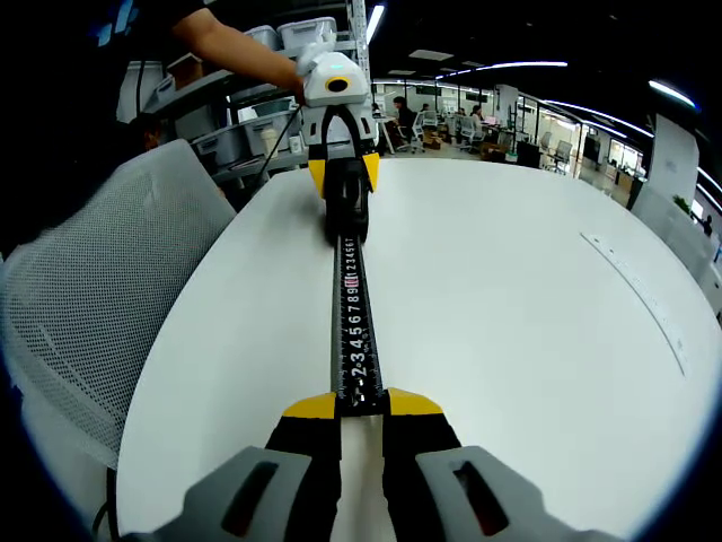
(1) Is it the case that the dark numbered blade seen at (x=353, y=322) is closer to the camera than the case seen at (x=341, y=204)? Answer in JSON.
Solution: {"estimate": true}
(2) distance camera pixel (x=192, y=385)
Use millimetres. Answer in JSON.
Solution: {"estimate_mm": 133}
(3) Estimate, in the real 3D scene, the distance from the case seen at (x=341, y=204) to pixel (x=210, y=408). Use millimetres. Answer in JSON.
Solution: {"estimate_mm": 217}
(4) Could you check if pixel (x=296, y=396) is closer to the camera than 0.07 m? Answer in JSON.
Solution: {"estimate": false}
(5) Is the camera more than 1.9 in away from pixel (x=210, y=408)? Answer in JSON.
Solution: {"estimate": true}
